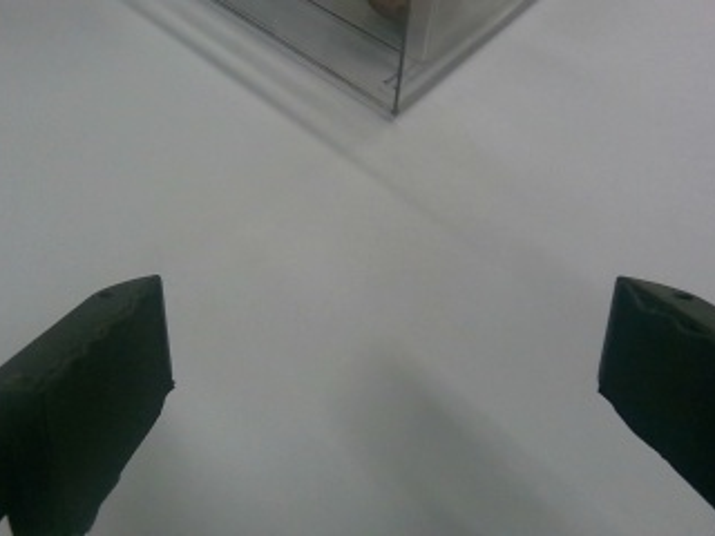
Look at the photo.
viewer distance to the spot at (613, 184)	18.5 centimeters.
viewer distance to the spot at (48, 68)	21.1 centimeters.
viewer distance to the spot at (443, 260)	16.7 centimeters.
viewer distance to the spot at (90, 139)	19.1 centimeters.
viewer distance to the spot at (213, 295)	15.9 centimeters.
viewer distance to the spot at (148, 79)	20.8 centimeters.
